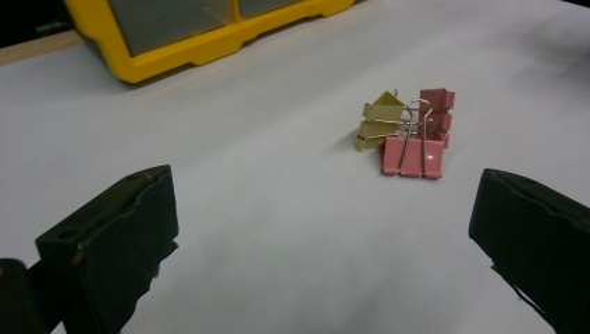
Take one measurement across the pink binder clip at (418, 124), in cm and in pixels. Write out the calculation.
True size ≈ 6.9 cm
Edge pixels: (412, 176), (423, 90)
Size in the image = √((423 − 412)² + (176 − 90)²) = 87 px
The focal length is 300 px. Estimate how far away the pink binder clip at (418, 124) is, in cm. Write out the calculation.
Depth = focal length × true size / size in the image = 300 × 6.9 / 87 = 23.8 cm
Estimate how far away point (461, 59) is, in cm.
33.9
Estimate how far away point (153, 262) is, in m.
0.077
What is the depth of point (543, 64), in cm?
33.7
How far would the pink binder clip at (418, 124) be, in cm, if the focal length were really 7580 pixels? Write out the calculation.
Depth = focal length × true size / size in the image = 7580 × 6.9 / 87 = 601.2 cm
